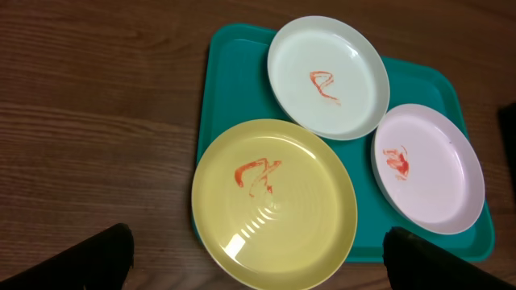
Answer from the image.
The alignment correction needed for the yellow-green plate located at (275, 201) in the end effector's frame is 19 millimeters to the right and 113 millimeters down.
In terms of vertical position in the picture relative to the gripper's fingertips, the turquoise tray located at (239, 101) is further up.
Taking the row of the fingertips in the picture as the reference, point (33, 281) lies below it.
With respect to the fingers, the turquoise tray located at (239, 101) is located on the left.
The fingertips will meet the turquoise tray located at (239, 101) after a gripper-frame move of 25 millimeters to the left, 24 millimeters down and 256 millimeters forward.
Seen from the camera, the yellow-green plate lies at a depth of 293 millimeters.
